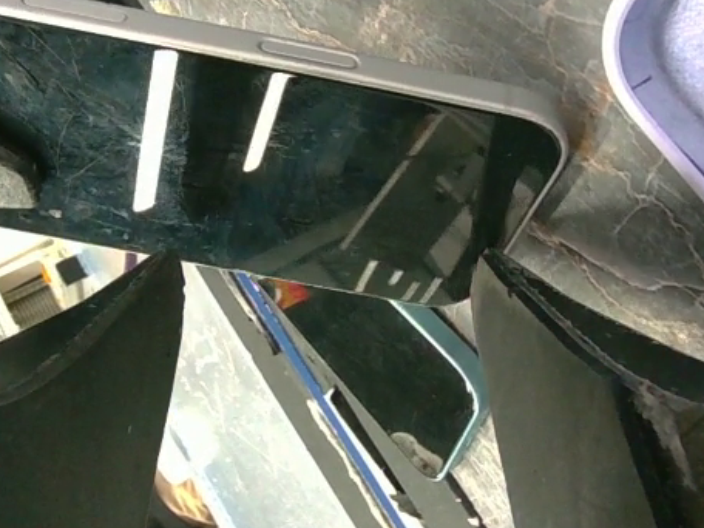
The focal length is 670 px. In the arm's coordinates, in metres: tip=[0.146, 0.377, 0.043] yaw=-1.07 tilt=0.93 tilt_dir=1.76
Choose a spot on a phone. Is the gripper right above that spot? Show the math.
Phone: at (298, 161)
Where the gripper would land: (327, 261)
Gap right in the picture ≈ -0.001 m
Gap up in the picture ≈ 0.029 m
Picture right, in the arm's axes = (cos(yaw), sin(yaw)) = (cos(-1.07), sin(-1.07)) = (0.480, -0.877)
Picture up, in the arm's axes = (-sin(yaw), cos(yaw)) = (0.877, 0.480)
Move = gap right × picture right + gap up × picture up = -0.001 × (0.480, -0.877) + 0.029 × (0.877, 0.480) = (0.025, 0.015) m
Goal = tip + move = (0.146, 0.377) + (0.025, 0.015) = (0.171, 0.392) m
Distance to move = √(0.025² + 0.015²) = 0.029 m
Lined up (within 0.02 m)? 0.029 ≥ 0.02, so no
